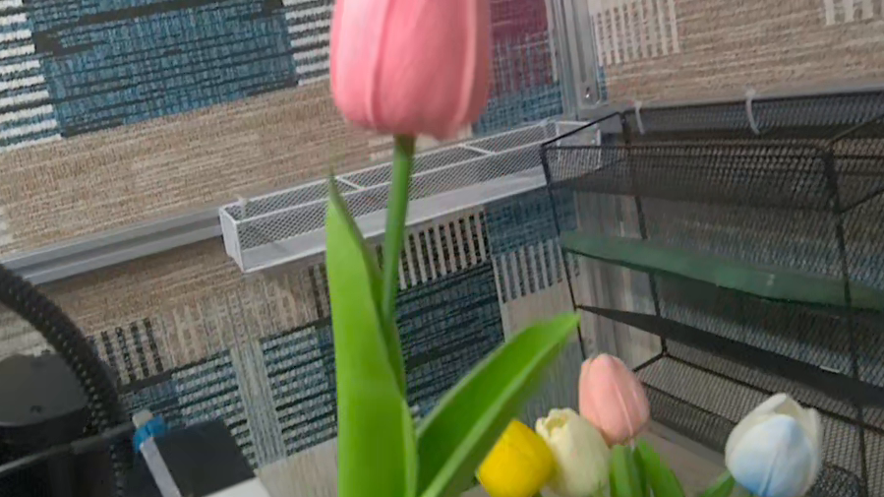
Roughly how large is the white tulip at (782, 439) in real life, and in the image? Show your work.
Physical size ≈ 4.1 cm
Endpoints: (751, 492), (802, 408)
Apparent size = √((802 − 751)² + (492 − 408)²) = 98 px
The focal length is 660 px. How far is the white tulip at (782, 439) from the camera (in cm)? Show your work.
Distance from the camera = focal length × physical size ÷ apparent size = 660 × 4.1 ÷ 98 = 27.6 cm
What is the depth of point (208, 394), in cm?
76.6
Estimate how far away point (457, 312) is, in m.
0.867
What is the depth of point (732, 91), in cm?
68.3
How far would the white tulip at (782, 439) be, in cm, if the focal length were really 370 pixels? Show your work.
Distance from the camera = focal length × physical size ÷ apparent size = 370 × 4.1 ÷ 98 = 15.5 cm
